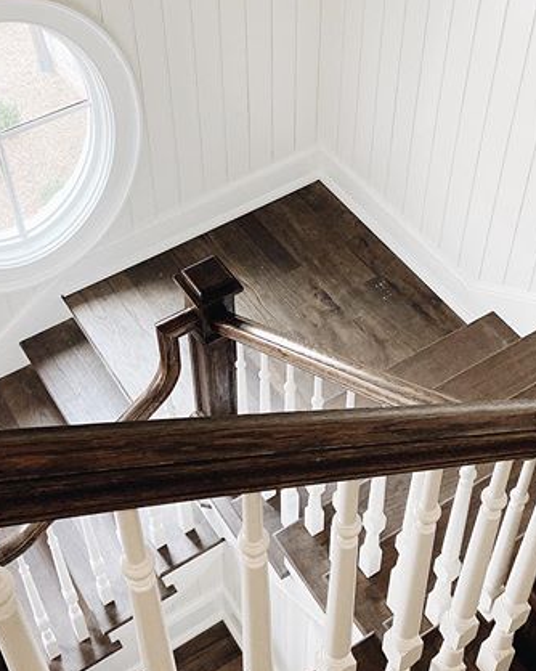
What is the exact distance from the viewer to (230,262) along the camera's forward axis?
425 centimetres

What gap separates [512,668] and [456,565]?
7.0 inches

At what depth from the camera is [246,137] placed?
417 centimetres

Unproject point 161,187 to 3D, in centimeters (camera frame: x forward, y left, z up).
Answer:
(405, 43, 60)

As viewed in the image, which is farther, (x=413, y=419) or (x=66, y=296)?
(x=66, y=296)

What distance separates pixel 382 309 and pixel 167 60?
1.30 meters

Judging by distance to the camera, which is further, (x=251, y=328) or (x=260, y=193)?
(x=260, y=193)

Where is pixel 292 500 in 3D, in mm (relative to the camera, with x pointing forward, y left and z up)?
(3029, -69, -471)

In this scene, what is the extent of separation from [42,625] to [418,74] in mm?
2304

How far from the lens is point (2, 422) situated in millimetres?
3988

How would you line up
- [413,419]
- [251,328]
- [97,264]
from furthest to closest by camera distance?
[97,264] → [251,328] → [413,419]

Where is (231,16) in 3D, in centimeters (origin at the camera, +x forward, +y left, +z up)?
(371, 13, 120)

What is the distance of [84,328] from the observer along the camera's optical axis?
13.1 feet

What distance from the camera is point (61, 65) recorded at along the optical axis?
3.69 metres

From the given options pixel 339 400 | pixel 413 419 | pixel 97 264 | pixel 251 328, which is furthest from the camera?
pixel 97 264

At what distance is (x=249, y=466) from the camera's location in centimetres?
98

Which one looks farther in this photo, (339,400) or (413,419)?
(339,400)

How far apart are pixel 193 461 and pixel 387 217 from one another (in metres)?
3.42

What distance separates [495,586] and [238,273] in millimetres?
2656

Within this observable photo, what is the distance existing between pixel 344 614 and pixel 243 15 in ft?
9.37

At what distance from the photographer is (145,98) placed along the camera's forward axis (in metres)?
3.71

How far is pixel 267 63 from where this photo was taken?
3.98 metres

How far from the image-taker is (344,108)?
4.24 meters
